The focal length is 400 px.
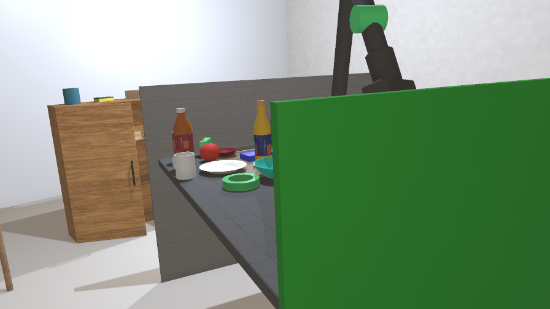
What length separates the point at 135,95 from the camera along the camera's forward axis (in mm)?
2673

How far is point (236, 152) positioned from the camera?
1.650m

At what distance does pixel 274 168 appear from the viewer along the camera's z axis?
54.7 centimetres

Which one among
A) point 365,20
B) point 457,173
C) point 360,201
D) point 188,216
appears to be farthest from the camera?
point 188,216

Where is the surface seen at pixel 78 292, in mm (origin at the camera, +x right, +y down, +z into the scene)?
(-957, 670, 1942)

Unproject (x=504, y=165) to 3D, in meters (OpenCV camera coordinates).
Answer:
(0.421, 0.020, 0.732)

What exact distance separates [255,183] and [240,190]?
5.0cm

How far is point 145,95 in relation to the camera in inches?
70.75

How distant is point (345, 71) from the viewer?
1043mm

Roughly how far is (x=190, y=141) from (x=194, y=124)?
52.8 cm

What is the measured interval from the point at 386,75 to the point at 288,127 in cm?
32.3

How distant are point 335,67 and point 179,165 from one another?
0.590 meters

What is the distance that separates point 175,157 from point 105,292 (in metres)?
1.041

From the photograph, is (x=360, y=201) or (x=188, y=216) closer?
(x=360, y=201)

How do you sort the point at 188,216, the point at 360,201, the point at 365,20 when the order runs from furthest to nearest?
the point at 188,216
the point at 365,20
the point at 360,201

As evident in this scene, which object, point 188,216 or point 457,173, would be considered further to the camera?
point 188,216

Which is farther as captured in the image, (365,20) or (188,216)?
(188,216)

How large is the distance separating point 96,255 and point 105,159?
0.567 m

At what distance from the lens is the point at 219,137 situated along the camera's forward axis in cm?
198.2

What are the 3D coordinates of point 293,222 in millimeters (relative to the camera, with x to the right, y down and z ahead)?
(25, 95, 556)

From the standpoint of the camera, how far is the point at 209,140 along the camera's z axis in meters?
1.628

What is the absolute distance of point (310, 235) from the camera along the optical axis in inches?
22.56

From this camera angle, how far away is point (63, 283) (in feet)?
6.650
